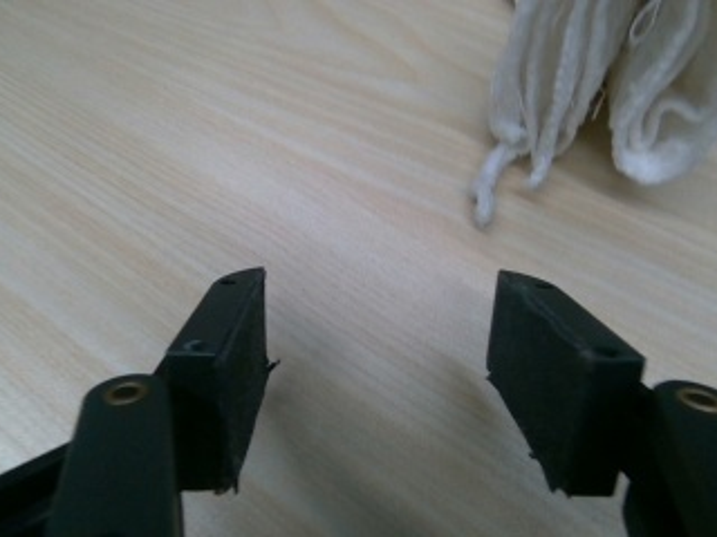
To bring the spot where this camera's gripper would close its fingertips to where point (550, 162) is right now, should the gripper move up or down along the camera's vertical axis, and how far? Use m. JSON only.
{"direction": "up", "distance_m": 0.037}

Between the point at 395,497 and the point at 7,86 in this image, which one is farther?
the point at 7,86

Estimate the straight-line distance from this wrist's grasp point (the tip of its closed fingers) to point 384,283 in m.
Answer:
0.014

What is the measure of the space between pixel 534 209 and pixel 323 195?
0.196 feet

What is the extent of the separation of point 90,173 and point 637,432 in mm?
146

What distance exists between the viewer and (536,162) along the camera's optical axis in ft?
0.467

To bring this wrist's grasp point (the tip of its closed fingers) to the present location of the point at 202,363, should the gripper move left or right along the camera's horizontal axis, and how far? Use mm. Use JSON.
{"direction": "left", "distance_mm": 24}

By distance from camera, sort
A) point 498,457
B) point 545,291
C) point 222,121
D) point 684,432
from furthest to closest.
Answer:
point 222,121
point 498,457
point 545,291
point 684,432

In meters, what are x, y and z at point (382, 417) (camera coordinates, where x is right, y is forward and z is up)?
(0.005, 0.108, -0.033)

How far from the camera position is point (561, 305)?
7.9 cm

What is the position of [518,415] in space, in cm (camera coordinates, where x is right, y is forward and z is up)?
(2.7, 8.4, -2.5)

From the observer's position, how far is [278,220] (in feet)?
0.440

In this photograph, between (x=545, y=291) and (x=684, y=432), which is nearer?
(x=684, y=432)

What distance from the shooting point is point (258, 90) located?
16.1 centimetres

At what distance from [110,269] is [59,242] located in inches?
0.71

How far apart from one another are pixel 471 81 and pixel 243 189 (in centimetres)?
8.8

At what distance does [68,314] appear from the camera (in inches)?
4.56

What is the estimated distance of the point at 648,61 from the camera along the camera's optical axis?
0.402 ft

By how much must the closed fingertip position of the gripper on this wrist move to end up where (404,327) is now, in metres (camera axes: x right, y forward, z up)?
(0.009, 0.006, -0.008)

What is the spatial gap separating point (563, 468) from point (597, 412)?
10 millimetres

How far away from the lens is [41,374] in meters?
0.108

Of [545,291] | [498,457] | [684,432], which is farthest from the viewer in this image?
[498,457]

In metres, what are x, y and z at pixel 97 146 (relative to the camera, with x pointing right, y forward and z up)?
(-0.080, 0.145, 0.038)

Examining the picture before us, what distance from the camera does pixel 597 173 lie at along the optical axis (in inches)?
5.86

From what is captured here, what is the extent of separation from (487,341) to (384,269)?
3.1 cm

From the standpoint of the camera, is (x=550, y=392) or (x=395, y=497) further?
(x=395, y=497)

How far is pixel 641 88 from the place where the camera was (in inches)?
4.85
